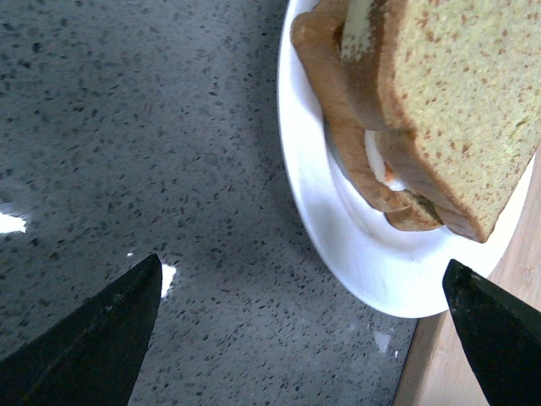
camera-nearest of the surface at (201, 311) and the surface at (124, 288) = the surface at (124, 288)
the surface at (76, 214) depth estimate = 4.3 inches
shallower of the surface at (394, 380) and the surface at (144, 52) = the surface at (144, 52)
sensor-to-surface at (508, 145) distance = 5.6 inches
